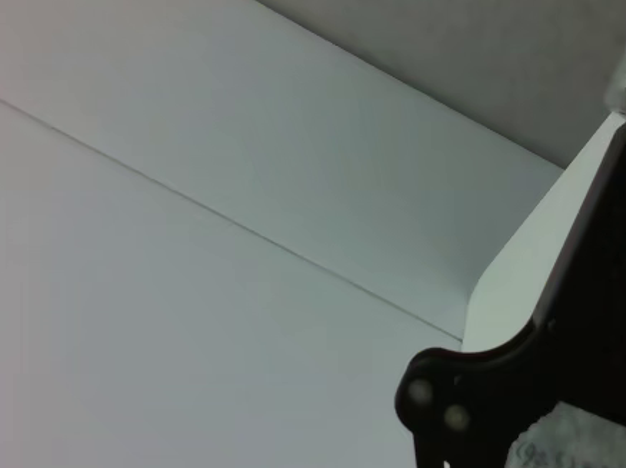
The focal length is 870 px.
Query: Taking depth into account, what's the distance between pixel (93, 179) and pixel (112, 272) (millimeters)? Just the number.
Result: 80
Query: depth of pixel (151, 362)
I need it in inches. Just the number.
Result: 21.9
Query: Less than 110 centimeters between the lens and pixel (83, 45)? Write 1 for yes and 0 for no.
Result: 1
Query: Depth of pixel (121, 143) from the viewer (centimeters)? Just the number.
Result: 65.9
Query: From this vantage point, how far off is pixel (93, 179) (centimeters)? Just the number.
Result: 62.7
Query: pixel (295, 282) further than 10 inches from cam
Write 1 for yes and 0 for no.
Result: 1
